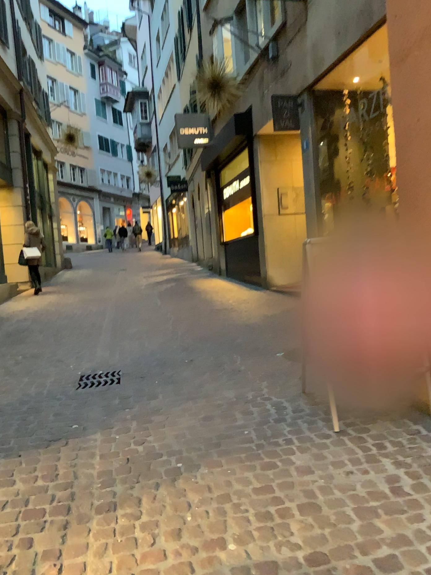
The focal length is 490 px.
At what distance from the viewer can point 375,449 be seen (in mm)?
2631

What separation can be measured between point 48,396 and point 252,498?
84.3 inches

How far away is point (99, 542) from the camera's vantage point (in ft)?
6.66

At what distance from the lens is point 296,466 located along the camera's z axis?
2522 millimetres

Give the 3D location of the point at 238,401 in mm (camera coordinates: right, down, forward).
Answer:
(164, 802, 3503)

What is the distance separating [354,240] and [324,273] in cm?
27

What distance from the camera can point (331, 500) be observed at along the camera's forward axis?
7.22 feet

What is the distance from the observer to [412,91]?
295cm

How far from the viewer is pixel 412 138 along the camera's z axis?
2.97 meters

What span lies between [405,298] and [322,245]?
621 millimetres

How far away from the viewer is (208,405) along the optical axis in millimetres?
3453

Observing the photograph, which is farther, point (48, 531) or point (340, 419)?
point (340, 419)

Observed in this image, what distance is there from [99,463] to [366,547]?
1.45 meters

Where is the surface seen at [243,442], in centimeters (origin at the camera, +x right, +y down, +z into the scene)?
(16, 89, 283)

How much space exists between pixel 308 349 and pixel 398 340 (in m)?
1.61

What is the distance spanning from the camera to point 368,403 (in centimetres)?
324

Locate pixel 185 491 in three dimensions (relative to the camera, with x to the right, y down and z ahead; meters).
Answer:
(-0.14, 0.97, 2.37)

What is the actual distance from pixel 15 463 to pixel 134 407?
933 millimetres

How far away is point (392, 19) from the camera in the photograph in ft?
9.82
